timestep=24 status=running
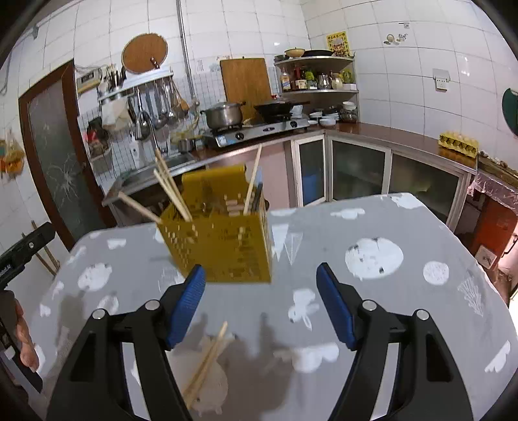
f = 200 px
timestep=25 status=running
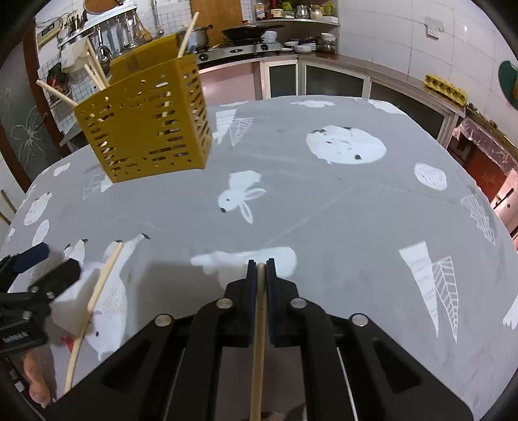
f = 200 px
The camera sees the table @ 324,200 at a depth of 173 mm.
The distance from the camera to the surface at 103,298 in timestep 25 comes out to 122 mm.
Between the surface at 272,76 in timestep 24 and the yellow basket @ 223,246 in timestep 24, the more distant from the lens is the surface at 272,76 in timestep 24.
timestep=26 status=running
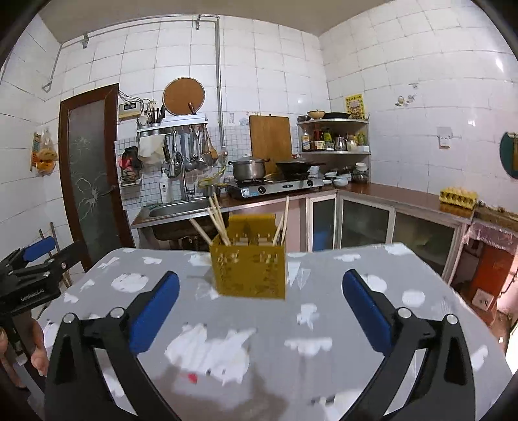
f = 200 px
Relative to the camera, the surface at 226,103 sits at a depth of 1579 mm.
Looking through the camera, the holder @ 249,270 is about 388 mm away.
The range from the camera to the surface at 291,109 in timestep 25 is 298 mm.
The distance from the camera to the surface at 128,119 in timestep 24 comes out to 1056 mm.
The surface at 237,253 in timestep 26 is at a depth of 382 mm.
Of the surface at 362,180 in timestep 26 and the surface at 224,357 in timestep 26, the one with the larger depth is the surface at 362,180 in timestep 26.
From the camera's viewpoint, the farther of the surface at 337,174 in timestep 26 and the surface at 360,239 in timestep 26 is the surface at 337,174 in timestep 26.
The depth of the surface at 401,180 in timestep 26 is 1480 mm.
